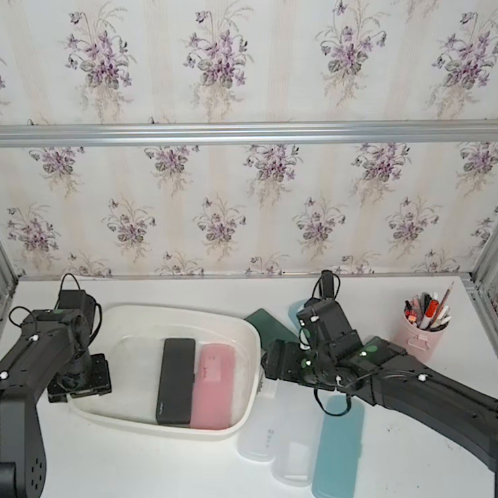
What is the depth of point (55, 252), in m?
1.206
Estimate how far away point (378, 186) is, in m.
1.097
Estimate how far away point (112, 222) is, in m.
1.146
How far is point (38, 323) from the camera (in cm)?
67.8
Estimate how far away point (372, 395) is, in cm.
63.8
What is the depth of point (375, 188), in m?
1.103
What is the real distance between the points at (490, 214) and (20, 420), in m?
1.108
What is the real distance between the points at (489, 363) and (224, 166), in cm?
71.9
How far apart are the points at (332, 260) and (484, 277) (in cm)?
38.7
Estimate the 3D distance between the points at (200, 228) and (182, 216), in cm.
5.4
